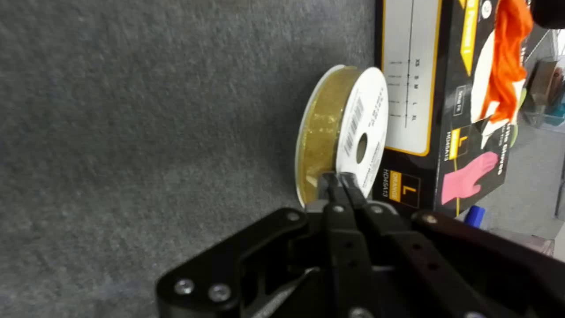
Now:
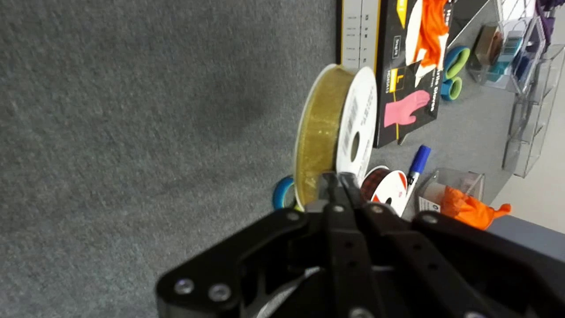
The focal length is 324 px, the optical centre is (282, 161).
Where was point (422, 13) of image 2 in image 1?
[493, 54]
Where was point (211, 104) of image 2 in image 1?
[202, 191]
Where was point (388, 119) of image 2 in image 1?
[447, 194]
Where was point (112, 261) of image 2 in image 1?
out of view
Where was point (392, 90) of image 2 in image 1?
[452, 156]
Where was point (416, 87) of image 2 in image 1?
[483, 149]
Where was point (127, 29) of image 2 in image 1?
[65, 97]
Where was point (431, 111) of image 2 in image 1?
[499, 175]
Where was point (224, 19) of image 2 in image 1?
[221, 73]
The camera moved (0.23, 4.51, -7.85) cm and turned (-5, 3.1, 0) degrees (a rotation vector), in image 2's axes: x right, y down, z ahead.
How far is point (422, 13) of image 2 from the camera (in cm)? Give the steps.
In image 1: (493, 54)
Lens distortion: small
Corrected for the turn = (493, 54) rotated by (5, -3.1, 0) degrees = (475, 26)
Parallax in x = 475 - 422 = 53 px
Pixels from centre = 475 - 282 = 193 px
Depth = (focal length · move right - pixels from centre · move ahead) / parallax = (324 · 0.23 - 193 · (-7.85)) / 53 = (74.52 - (-1515.05)) / 53 = 1589.57 / 53 = 30.0 cm
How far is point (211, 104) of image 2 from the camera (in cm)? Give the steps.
In image 1: (202, 191)
Lens distortion: small
Corrected for the turn = (202, 191) rotated by (5, -3.1, 0) degrees = (184, 163)
Parallax in y = 163 - 104 = 59 px
Pixels from centre = 163 - 161 = 2 px
Depth = (focal length · move down - pixels from centre · move ahead) / parallax = (324 · 4.51 - 2 · (-7.85)) / 59 = (1461.24 - (-15.7)) / 59 = 1476.94 / 59 = 25.0 cm
